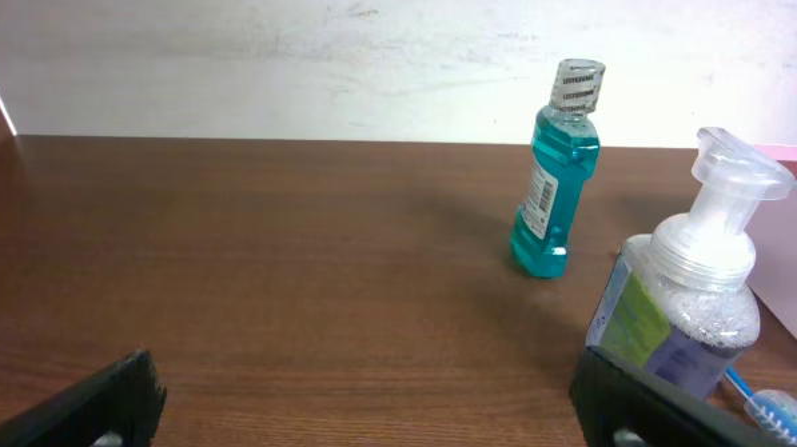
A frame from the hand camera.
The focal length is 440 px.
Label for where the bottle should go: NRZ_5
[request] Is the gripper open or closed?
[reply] It is open
[request] Which is closer to the hand's fingertips, the pump bottle @ (684,304) or the mouthwash bottle @ (556,178)? Answer in a sentence.
[reply] The pump bottle is nearest.
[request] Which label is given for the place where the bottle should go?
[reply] The bottle should go to NRZ_5.
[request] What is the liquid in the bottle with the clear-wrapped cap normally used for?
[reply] It is normally used for rinsing the mouth and freshening breath.
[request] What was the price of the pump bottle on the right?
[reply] Can't tell from the photo
